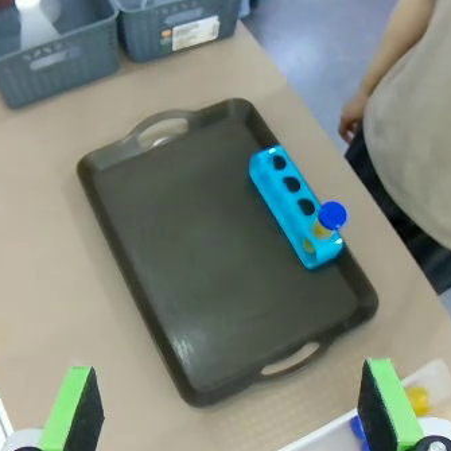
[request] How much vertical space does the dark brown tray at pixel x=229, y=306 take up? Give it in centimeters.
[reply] 1.7
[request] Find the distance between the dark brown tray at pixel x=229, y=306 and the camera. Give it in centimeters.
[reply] 62.8
